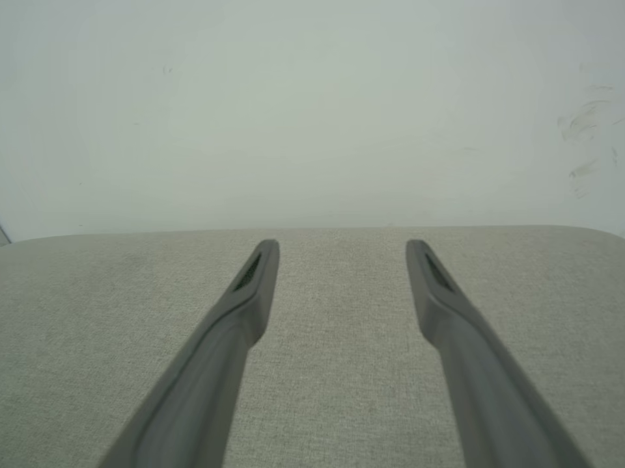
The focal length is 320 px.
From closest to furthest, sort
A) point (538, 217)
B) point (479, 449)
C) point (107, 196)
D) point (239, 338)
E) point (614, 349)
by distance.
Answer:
point (479, 449) < point (239, 338) < point (614, 349) < point (538, 217) < point (107, 196)

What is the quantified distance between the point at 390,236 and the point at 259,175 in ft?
1.10

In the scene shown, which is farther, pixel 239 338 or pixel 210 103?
pixel 210 103

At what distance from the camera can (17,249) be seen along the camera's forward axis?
58.7 cm

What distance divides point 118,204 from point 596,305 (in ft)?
2.91

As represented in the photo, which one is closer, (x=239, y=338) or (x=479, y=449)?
(x=479, y=449)

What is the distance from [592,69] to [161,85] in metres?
0.76

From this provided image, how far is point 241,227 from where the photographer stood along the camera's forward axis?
734 millimetres

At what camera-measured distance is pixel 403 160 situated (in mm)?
593

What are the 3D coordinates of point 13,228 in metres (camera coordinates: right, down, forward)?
(-0.802, -0.015, 0.885)

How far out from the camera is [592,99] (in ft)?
1.58

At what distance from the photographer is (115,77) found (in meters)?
0.63

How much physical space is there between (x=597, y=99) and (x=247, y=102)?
61.2 cm

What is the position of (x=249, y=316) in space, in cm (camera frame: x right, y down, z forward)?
(-1.6, 2.1, 8.2)

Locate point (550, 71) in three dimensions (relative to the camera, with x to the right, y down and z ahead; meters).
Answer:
(0.389, -0.268, 0.477)

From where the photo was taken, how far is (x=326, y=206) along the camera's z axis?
2.199 ft

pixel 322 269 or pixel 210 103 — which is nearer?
pixel 322 269

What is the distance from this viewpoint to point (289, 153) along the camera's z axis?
2.068 ft

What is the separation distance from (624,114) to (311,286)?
0.61 meters

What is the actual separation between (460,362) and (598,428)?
0.762 ft

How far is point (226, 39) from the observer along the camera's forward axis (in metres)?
0.56

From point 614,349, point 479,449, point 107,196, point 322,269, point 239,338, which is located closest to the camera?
point 479,449

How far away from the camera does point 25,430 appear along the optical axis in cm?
25.6
